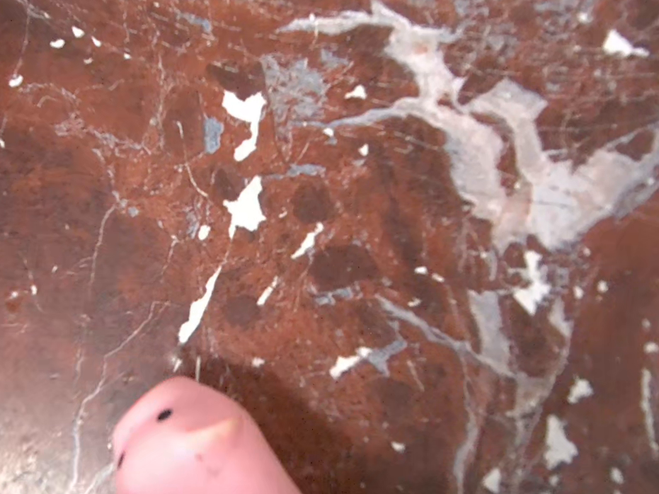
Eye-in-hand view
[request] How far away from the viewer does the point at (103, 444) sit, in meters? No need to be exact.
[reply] 0.10 m.
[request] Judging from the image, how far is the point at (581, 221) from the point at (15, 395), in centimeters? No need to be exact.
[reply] 14 cm.
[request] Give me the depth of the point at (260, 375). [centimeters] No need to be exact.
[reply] 11 cm.
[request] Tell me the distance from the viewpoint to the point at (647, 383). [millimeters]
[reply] 115 mm.
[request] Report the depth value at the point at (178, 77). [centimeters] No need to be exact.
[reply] 12 cm.
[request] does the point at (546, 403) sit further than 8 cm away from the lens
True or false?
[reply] True.
